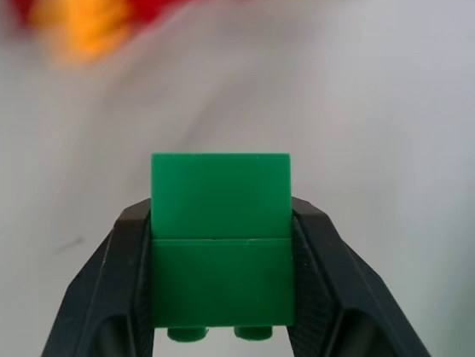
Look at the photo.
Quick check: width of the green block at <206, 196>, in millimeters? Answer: 19 millimeters
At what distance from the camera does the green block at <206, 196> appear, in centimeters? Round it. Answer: 8 centimeters
